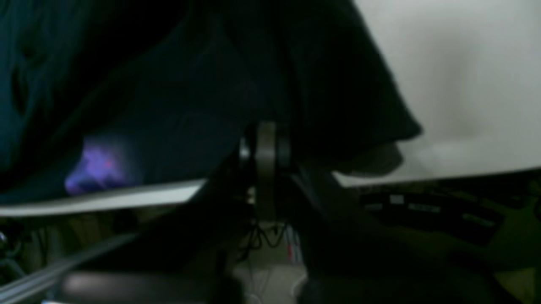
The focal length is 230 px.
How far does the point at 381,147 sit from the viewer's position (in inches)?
4.08

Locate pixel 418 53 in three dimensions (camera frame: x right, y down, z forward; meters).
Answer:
(0.061, -0.041, 0.096)

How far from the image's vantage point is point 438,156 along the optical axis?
0.100 m

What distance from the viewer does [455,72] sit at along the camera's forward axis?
9.3 centimetres

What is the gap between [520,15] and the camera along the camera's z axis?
82 millimetres

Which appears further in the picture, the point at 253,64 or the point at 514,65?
the point at 253,64

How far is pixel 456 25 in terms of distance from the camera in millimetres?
90

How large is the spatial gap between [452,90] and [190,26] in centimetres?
13.7

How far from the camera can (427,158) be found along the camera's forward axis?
10.1 cm

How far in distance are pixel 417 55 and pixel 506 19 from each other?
0.099 ft

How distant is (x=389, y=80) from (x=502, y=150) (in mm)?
51

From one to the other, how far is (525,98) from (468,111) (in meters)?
0.018

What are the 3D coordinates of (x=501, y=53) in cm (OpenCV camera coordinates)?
(8.7, -3.7, 8.6)

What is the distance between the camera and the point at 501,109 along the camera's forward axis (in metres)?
0.089

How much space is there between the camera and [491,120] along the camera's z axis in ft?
0.297

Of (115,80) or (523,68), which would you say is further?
(115,80)

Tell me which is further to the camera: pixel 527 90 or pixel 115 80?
pixel 115 80
